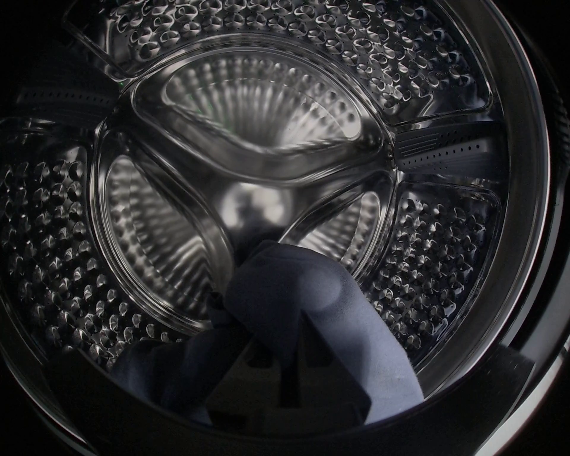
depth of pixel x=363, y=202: 9.3 in
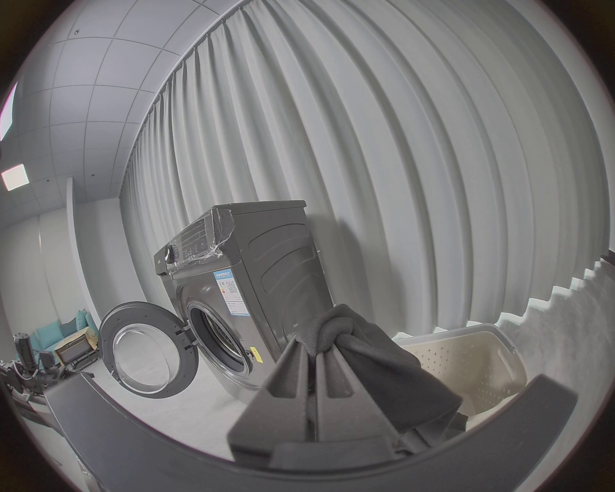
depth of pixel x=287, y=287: 17.7 in
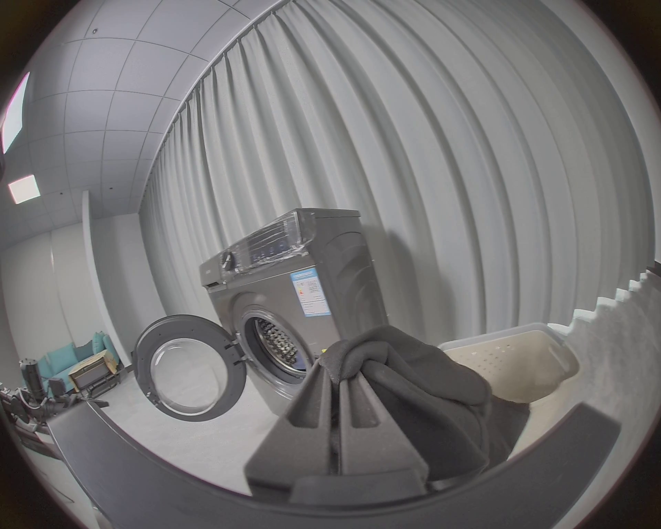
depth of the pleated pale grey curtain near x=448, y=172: 24.1 in
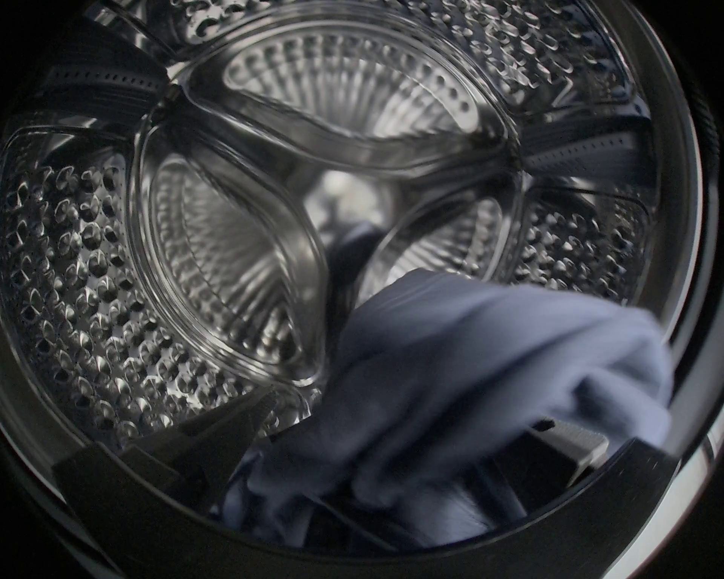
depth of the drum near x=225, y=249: 7.1 in
